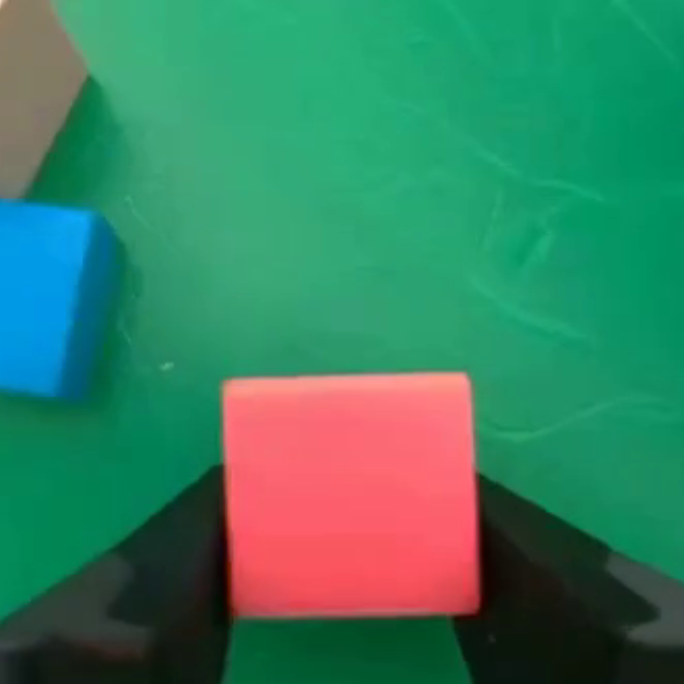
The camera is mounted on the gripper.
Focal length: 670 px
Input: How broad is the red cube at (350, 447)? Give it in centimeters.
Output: 3.0
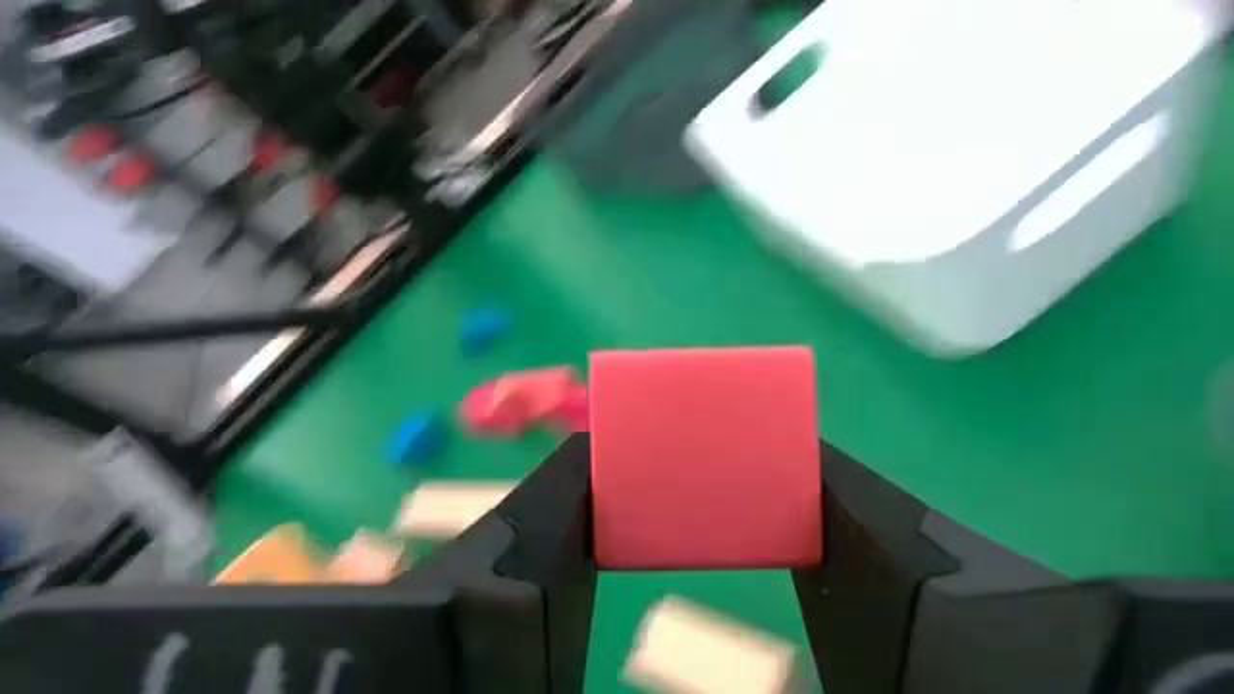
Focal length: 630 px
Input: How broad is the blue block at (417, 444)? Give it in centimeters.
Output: 3.8
